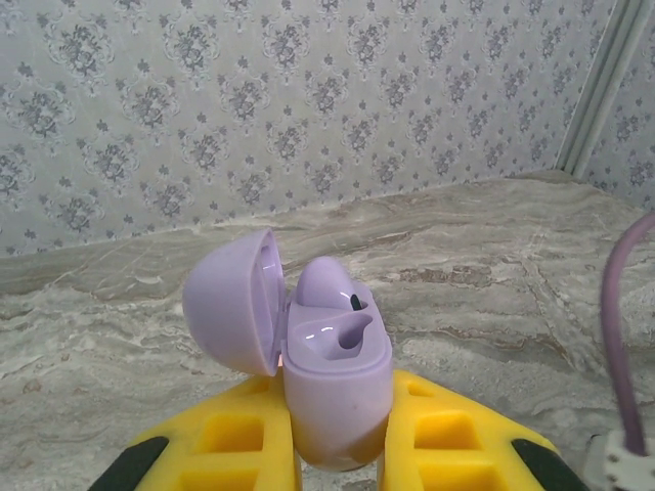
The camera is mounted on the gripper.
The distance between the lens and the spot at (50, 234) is 52.3 cm.
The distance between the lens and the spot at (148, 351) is 38.3 cm.
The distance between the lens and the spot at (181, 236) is 54.8 cm.
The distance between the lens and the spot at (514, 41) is 64.4 cm.
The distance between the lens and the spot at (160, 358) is 37.7 cm.
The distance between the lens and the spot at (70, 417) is 32.4 cm.
